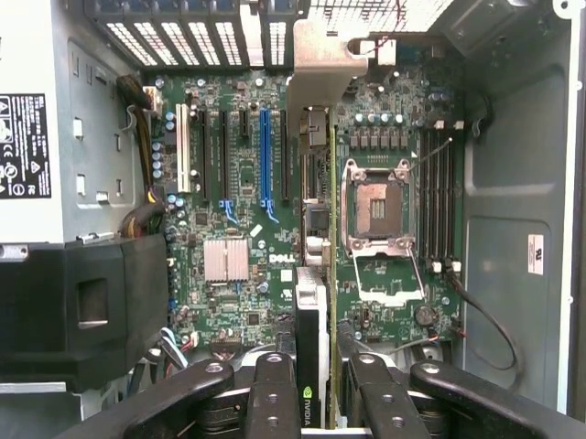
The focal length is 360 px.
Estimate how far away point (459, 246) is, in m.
0.379
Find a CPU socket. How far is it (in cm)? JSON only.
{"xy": [377, 219], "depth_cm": 37.4}
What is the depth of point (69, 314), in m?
0.228
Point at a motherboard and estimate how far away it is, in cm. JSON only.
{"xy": [229, 162], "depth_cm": 36.8}
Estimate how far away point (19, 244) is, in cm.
22.3
